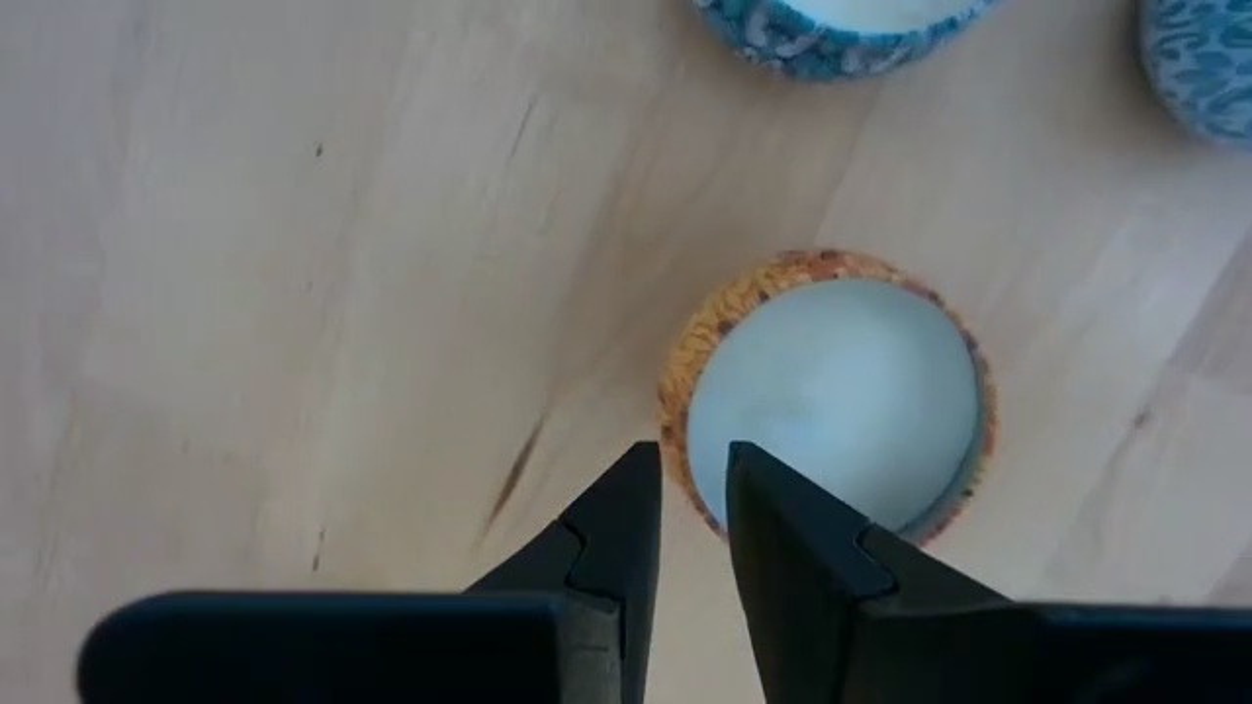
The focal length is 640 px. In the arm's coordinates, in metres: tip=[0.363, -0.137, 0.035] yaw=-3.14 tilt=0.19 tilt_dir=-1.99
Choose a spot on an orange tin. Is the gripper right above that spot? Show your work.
Orange tin: at (832, 390)
Spot straight below the gripper: (684, 455)
Gap right in the image ≈ 0.026 m
Gap up in the image ≈ 0.012 m
Image right, in the arm's axes = (cos(yaw), sin(yaw)) = (cos(-3.14), sin(-3.14)) = (-1.000, -0.002)
Image up, in the arm's axes = (-sin(yaw), cos(yaw)) = (0.002, -1.000)
Move = gap right * image right + gap up * image up = 0.026 * (-1.000, -0.002) + 0.012 * (0.002, -1.000) = (-0.026, -0.012) m
Goal = tip + move = (0.363, -0.137) + (-0.026, -0.012) = (0.337, -0.149) m
Length of the move = sqrt((-0.026)^2 + (-0.012)^2) = 0.029 m
Lined up (within 0.02 m)? 0.029 >= 0.02, so no
